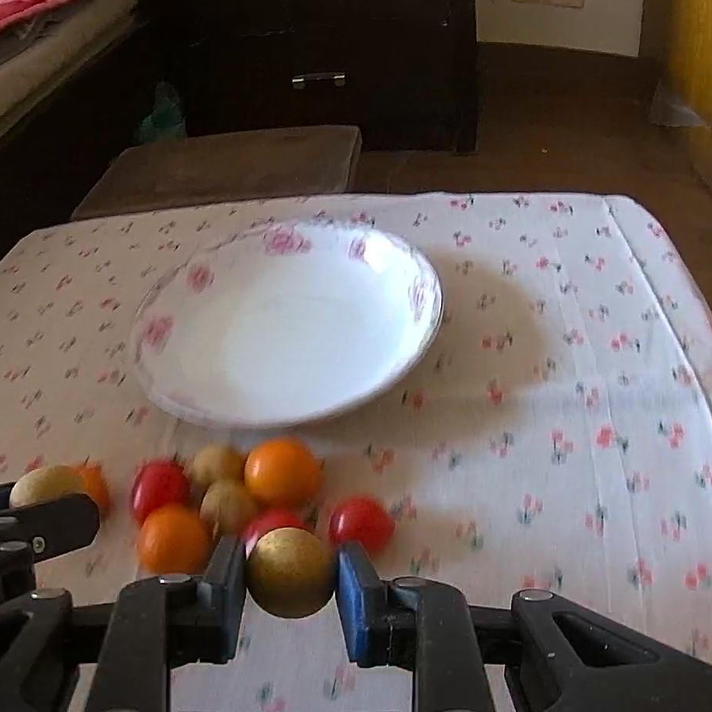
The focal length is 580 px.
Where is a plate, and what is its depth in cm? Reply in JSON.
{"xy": [289, 322], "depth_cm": 36.5}
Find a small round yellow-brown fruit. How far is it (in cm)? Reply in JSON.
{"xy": [292, 567], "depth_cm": 12.8}
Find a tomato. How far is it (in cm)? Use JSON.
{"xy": [358, 518], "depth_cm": 24.8}
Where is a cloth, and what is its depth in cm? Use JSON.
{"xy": [569, 441], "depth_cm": 27.6}
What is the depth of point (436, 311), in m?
0.31
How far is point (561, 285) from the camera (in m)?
0.35
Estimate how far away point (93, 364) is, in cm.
37.8
